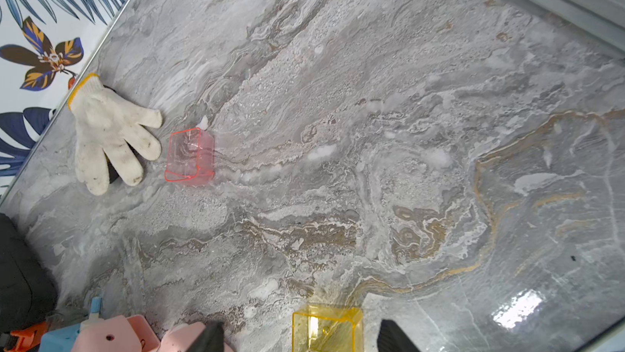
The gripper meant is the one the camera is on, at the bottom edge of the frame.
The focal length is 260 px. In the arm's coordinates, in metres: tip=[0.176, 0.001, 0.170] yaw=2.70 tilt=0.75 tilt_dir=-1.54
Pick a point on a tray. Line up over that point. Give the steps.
Tray: at (327, 342)
Going straight down, the gripper lands at: (371, 279)
Gap right in the image ≈ -0.044 m
Gap up in the image ≈ -0.059 m
Image right, in the arm's axes = (cos(yaw), sin(yaw)) = (cos(2.70), sin(2.70)) = (-0.904, 0.427)
Image up, in the arm's axes = (-sin(yaw), cos(yaw)) = (-0.427, -0.904)
Move = gap right × image right + gap up × image up = -0.044 × (-0.904, 0.427) + (-0.059) × (-0.427, -0.904) = (0.065, 0.035) m
New position = tip + move = (0.176, 0.001) + (0.065, 0.035) = (0.241, 0.036) m
Distance to move = √(0.065² + 0.035²) = 0.074 m
Lined up to begin with (within 0.02 m)? 0.074 ≥ 0.02, so no
